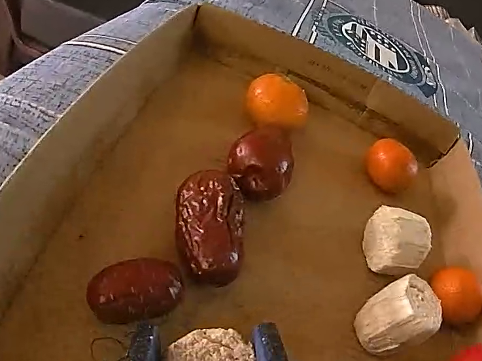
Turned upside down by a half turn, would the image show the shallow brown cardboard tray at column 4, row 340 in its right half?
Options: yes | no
yes
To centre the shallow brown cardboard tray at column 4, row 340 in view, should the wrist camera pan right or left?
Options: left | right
left
